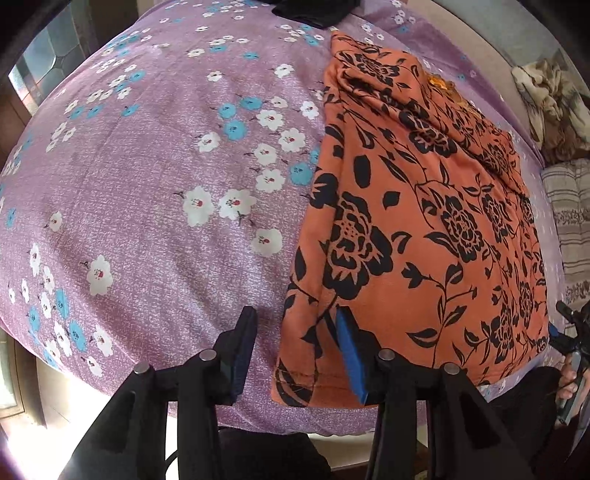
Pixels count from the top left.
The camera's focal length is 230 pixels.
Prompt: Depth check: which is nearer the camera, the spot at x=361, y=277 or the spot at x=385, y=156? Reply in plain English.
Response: The nearer one is the spot at x=361, y=277.

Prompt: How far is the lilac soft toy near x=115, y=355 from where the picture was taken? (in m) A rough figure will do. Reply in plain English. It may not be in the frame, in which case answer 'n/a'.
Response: n/a

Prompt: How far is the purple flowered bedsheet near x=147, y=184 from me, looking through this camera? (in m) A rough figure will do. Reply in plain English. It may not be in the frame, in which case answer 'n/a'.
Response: The purple flowered bedsheet near x=147, y=184 sits about 0.09 m away.

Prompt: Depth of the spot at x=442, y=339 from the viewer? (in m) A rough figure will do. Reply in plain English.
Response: That's 0.11 m.

